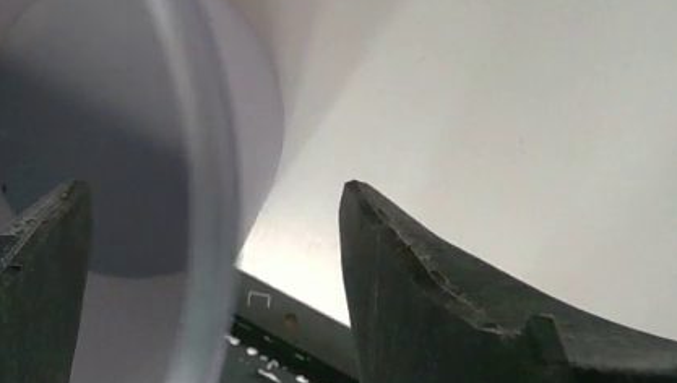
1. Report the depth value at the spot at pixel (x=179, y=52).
It's about 13.3 cm away.
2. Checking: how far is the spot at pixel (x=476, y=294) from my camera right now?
Roughly 9.3 cm.
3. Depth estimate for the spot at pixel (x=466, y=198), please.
That's 40.7 cm.
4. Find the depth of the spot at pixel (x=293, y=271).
It's roughly 42.3 cm from the lens.
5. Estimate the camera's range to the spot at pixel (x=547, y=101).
39.5 cm.
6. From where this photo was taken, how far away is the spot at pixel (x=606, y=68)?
I'd say 39.0 cm.
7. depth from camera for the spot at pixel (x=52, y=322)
I'd estimate 10.9 cm.
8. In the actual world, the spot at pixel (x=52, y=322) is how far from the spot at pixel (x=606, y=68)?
Looks like 34.7 cm.
